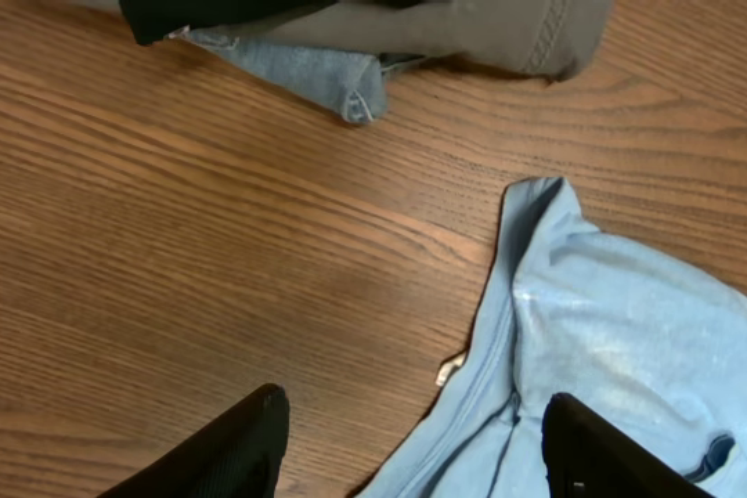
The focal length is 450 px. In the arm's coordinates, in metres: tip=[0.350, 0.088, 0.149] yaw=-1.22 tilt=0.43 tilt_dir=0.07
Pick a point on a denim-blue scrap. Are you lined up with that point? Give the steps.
Denim-blue scrap: at (307, 69)
Where the gripper would land: (382, 296)
Offset right in the picture ≈ -0.037 m
Offset up in the picture ≈ 0.109 m
Picture right, in the arm's axes = (cos(yaw), sin(yaw)) = (cos(-1.22), sin(-1.22)) = (0.344, -0.939)
Picture up, in the arm's axes = (-sin(yaw), cos(yaw)) = (0.939, 0.344)
Move = offset right × picture right + offset up × picture up = -0.037 × (0.344, -0.939) + 0.109 × (0.939, 0.344) = (0.090, 0.072) m
Goal = tip + move = (0.350, 0.088) + (0.090, 0.072) = (0.440, 0.160) m
Length of the move = √(0.090² + 0.072²) = 0.115 m
Lined up (within 0.02 m)? 0.115 ≥ 0.02, so no
